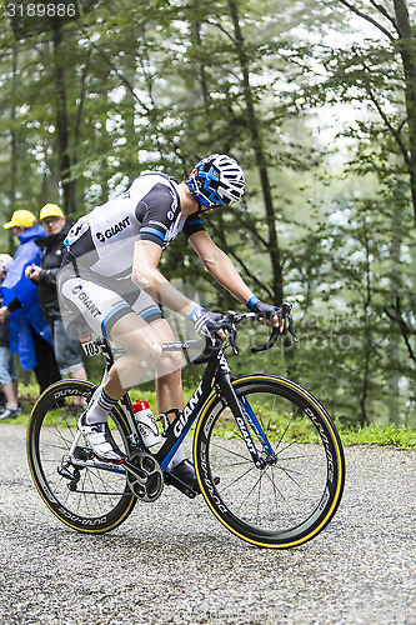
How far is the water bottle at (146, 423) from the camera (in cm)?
349.6
